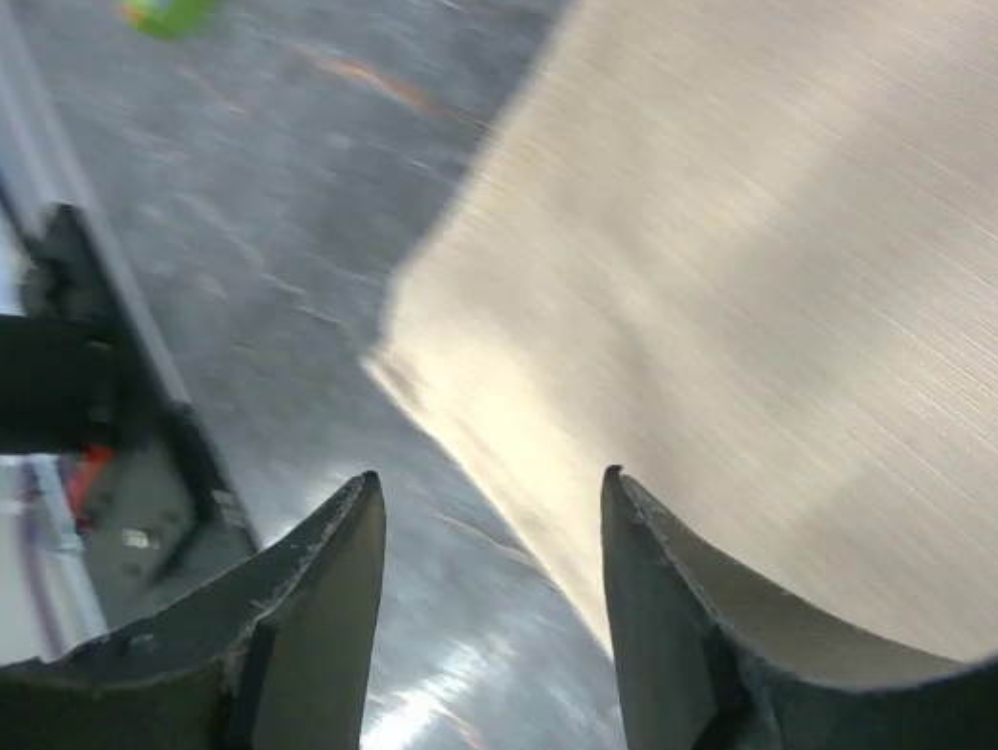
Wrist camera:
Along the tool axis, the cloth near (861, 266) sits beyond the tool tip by 62 mm.
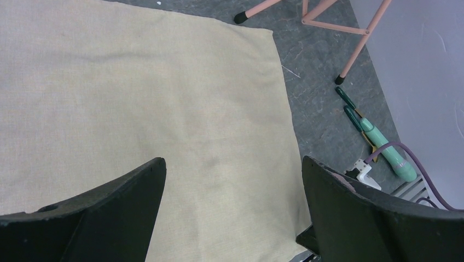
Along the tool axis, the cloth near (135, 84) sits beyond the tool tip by 219 mm.
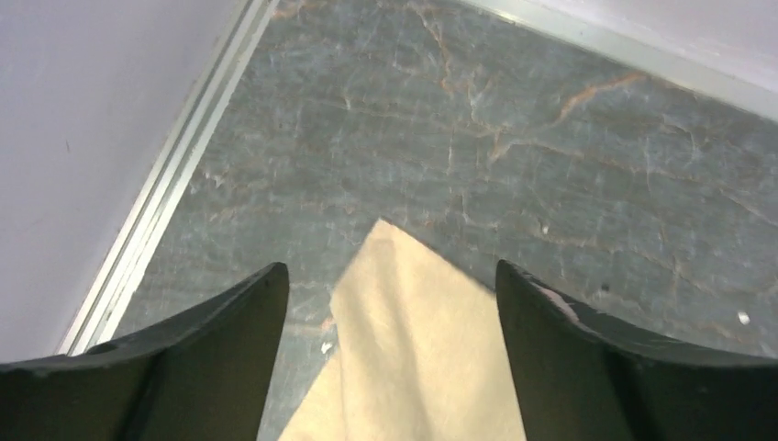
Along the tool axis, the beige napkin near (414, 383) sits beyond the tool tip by 22 mm.
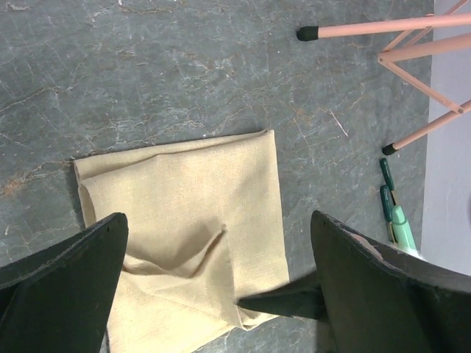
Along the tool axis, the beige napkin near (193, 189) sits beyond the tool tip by 138 mm.
